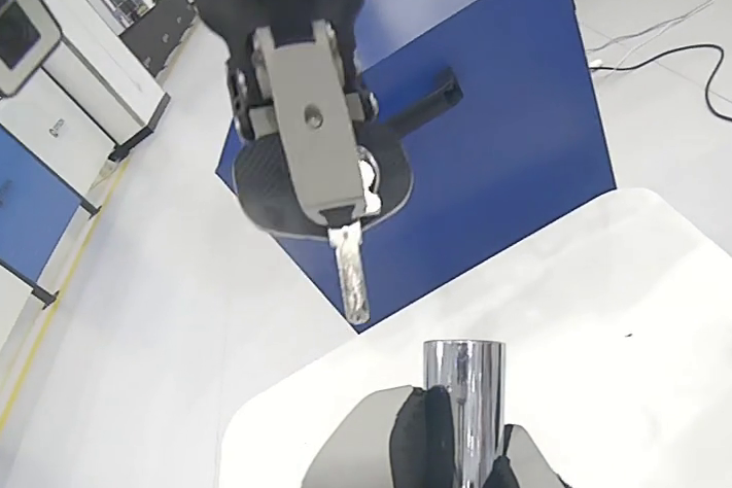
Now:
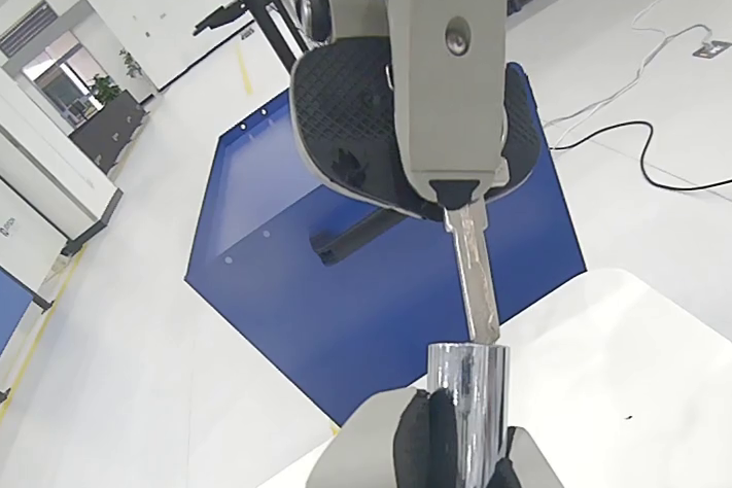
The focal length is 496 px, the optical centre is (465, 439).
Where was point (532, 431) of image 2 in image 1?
[538, 342]
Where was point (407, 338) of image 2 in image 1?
[430, 247]
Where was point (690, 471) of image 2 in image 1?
[680, 385]
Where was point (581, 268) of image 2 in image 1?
[610, 187]
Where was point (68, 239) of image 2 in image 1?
[116, 144]
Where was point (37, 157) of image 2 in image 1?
[88, 57]
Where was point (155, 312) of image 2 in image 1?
[198, 222]
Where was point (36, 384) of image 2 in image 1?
[83, 287]
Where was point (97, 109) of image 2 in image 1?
[148, 8]
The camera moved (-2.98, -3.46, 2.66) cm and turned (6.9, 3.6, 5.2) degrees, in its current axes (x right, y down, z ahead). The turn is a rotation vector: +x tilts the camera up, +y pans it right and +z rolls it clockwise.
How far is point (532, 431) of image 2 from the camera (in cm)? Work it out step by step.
Same point in image 1: (538, 342)
Lens distortion: small
Corrected for the turn = (538, 342) rotated by (-6.9, -3.6, -5.2) degrees = (499, 399)
Parallax in x = 499 - 532 = -33 px
Pixels from centre = 499 - 465 = 34 px
Depth = (focal length · move right - pixels from centre · move ahead) / parallax = (496 · (-2.98) - 34 · 2.66) / (-33) = (-1478.08 - 90.44) / (-33) = -1568.52 / (-33) = 47.5 cm
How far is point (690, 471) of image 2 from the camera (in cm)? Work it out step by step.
Same point in image 1: (680, 385)
Lens distortion: small
Corrected for the turn = (680, 385) rotated by (-6.9, -3.6, -5.2) degrees = (640, 428)
Parallax in x = 640 - 690 = -50 px
Pixels from centre = 640 - 465 = 175 px
Depth = (focal length · move right - pixels from centre · move ahead) / parallax = (496 · (-2.98) - 175 · 2.66) / (-50) = (-1478.08 - 465.5) / (-50) = -1943.58 / (-50) = 38.9 cm
